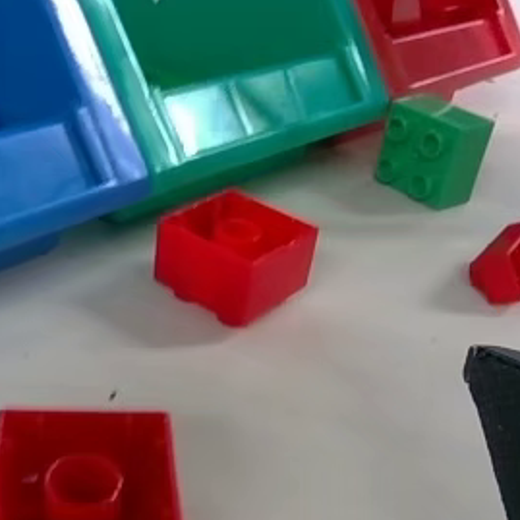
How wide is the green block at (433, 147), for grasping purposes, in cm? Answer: 3.6cm.
